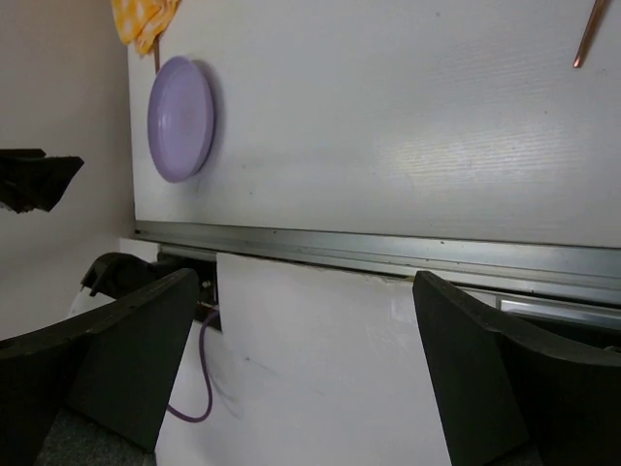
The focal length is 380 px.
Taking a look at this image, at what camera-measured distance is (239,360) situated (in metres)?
0.566

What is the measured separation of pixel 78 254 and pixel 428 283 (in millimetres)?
851

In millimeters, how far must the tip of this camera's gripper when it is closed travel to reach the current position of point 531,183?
225

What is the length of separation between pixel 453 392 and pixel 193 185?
59.2cm

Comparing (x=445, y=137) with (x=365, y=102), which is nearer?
(x=445, y=137)

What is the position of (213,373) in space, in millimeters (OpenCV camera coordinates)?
(-172, 233, 618)

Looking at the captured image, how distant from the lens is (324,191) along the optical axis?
432mm

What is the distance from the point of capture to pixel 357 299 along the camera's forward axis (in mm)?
404

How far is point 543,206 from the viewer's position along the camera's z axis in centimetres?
28.4

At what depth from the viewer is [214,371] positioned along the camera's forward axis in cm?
61.6

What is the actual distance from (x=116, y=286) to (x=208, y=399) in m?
0.249

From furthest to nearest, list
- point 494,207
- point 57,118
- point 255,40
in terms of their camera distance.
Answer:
point 57,118 > point 255,40 > point 494,207

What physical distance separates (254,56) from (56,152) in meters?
0.515

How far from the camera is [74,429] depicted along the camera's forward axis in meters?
0.076

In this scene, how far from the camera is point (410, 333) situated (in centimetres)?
36.3

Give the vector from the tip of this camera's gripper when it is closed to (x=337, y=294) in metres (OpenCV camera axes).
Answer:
(0.026, 0.052, 0.274)

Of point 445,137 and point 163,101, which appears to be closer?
point 445,137

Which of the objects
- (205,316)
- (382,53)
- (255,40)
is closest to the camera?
(382,53)

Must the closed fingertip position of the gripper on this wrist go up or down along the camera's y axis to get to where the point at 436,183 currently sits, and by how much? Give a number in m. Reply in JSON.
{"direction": "up", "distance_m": 0.060}

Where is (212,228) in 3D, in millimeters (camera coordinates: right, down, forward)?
(-169, -2, 600)

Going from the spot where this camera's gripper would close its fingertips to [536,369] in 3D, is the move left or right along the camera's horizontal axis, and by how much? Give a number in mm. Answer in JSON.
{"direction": "right", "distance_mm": 44}

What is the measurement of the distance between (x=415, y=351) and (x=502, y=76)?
0.249 metres

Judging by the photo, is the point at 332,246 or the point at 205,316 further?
the point at 205,316

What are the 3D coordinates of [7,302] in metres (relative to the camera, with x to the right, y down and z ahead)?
(-0.586, 0.136, 0.707)

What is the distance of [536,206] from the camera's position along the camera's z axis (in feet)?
0.945

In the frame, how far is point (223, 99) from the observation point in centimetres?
55.0

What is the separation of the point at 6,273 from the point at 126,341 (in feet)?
2.664
